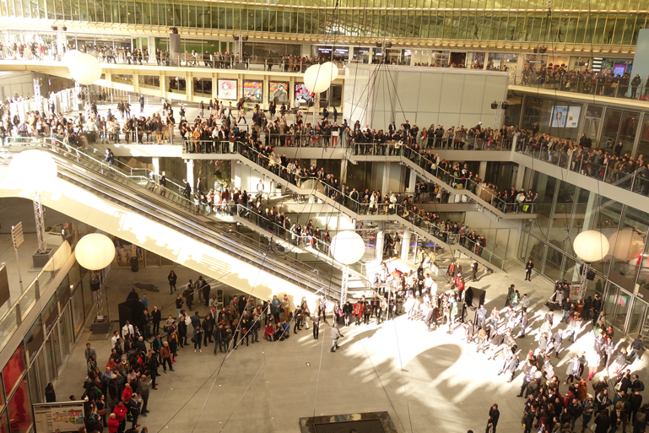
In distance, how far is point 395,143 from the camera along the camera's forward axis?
2260 centimetres

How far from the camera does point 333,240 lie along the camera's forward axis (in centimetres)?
1347

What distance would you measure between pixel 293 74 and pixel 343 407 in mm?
20360

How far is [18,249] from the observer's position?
15.9 m

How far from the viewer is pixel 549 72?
25.4 m

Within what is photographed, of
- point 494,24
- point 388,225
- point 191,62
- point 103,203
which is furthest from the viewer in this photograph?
point 494,24

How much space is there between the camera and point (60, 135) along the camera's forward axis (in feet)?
57.2

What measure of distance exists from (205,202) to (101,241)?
609cm

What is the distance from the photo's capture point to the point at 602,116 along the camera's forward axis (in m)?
22.9

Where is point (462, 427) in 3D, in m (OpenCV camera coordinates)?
(3.49, 5.36, 13.56)

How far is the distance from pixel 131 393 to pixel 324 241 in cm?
1021

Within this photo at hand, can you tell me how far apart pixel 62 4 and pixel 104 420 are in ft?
92.6

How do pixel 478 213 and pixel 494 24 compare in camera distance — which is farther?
pixel 494 24

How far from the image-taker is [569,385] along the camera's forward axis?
15241mm

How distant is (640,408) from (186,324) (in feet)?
42.1

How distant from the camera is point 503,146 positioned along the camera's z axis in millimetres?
25268

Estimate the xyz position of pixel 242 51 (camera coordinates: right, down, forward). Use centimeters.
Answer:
(-551, -1113, 3573)

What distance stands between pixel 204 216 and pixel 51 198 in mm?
5034

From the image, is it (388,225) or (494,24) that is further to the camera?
(494,24)

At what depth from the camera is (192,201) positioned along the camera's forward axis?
63.1 feet

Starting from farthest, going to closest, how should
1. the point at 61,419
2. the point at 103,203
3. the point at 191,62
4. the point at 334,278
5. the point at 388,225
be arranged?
the point at 191,62 > the point at 388,225 > the point at 334,278 > the point at 103,203 > the point at 61,419

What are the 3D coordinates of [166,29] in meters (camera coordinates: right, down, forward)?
(-9.88, -11.73, 33.22)

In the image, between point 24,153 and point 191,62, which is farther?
point 191,62
